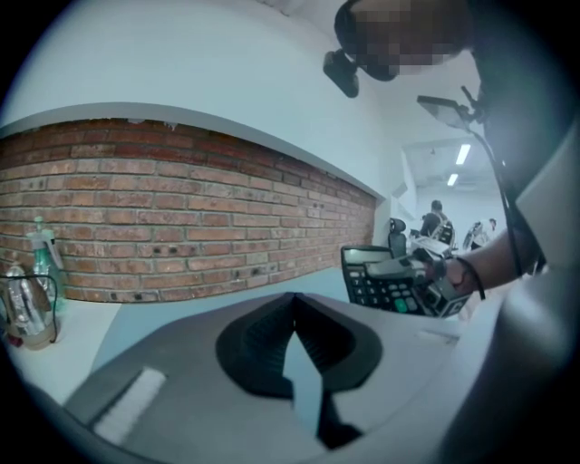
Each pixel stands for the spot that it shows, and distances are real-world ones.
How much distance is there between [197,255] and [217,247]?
8.4 centimetres

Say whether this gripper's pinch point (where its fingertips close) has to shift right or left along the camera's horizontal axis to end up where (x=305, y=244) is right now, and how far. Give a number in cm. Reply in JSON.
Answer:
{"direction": "right", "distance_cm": 8.1}

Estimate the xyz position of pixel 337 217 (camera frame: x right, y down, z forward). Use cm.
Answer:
(34.6, -6.3, 98.2)

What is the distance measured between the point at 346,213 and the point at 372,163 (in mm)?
524

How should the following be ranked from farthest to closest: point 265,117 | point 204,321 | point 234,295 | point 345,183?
point 345,183, point 234,295, point 265,117, point 204,321

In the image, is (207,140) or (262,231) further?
(262,231)

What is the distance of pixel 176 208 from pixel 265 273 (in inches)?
18.48

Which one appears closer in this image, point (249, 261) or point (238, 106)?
point (238, 106)

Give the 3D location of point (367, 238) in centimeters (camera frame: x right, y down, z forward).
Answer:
(85.3, 13.7, 140.9)

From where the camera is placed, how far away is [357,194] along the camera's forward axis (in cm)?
117.0

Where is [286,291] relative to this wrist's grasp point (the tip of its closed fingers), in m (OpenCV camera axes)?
(-0.026, 0.252, 0.501)

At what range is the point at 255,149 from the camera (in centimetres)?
55.3

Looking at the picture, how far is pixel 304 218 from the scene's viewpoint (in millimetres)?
771

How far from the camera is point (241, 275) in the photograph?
0.56 metres

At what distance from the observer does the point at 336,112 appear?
0.69 meters

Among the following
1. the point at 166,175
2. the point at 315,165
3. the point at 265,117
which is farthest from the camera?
the point at 315,165

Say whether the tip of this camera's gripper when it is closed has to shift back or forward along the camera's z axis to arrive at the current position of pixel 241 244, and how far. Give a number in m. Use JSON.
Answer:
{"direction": "forward", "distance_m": 0.447}

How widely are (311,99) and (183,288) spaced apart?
1.04 m

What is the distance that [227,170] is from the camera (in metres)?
0.49

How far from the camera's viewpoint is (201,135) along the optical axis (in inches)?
16.13

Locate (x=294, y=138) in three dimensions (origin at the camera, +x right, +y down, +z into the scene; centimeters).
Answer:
(1.4, -36.9, 51.6)

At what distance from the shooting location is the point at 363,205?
4.185 ft

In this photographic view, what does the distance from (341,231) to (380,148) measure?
3.515 feet

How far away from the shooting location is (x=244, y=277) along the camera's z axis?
57.2 cm

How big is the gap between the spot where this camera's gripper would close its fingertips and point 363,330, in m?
0.06

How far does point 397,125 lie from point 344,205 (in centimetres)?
148.7

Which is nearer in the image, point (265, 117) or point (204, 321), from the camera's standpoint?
point (204, 321)
